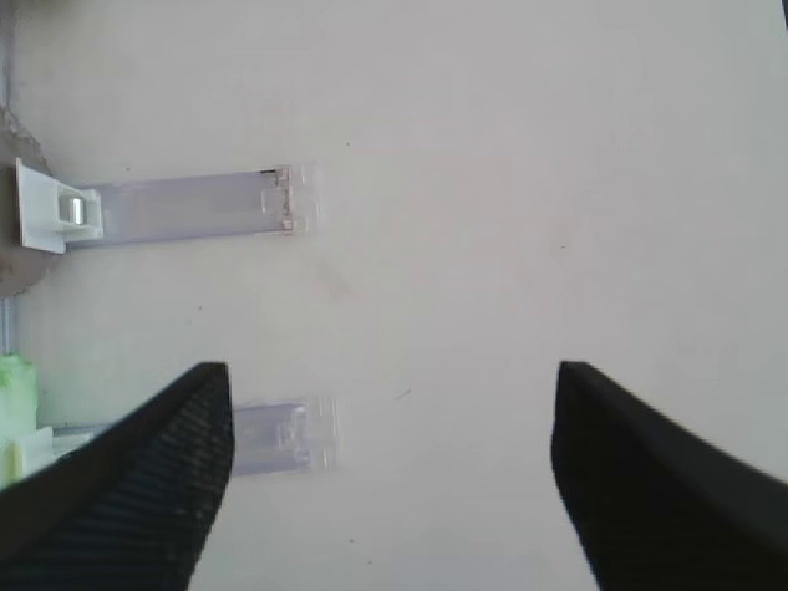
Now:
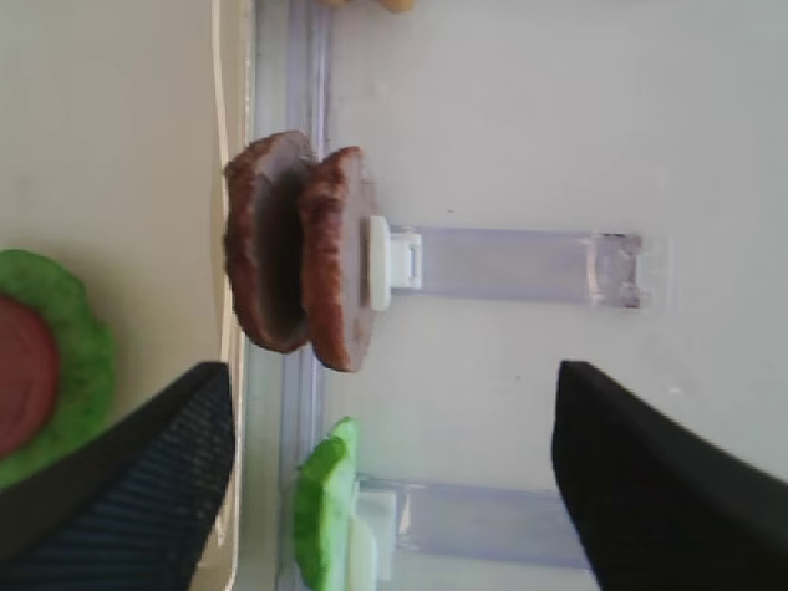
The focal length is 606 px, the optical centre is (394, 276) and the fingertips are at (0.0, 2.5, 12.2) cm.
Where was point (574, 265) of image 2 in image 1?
[238, 202]
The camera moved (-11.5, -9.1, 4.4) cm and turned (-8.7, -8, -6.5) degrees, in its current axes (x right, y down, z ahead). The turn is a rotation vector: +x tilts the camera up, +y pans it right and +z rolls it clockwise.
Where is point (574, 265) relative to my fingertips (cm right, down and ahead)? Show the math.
In image 1: (238, 202)
Lens distortion: small
Without the rotation = (238, 202) rotated by (8.7, 8, 6.5) degrees = (337, 96)
Shift in x = 337 − 574 = -237 px
Pixels from centre = 337 − 394 = -57 px
Depth = (focal length × move right − pixels from centre × move ahead) / shift = (606 × (-11.5) − (-57) × 4.4) / (-237) = (-6969 − (-250.8)) / (-237) = -6718.2 / (-237) = 28.3 cm
Right of the camera = (x − centre x) × depth / focal length = (574 − 394) × 28.3 / 606 = 8.4 cm
Down from the camera = (y − centre y) × depth / focal length = (265 − 276) × 28.3 / 606 = -0.5 cm
Offset = (right, down, depth) − fingertips = (8.4, -0.5, 28.3) − (0.0, 2.5, 12.2) = (8.4, -3.0, 16.1) cm
Between the fingers? no
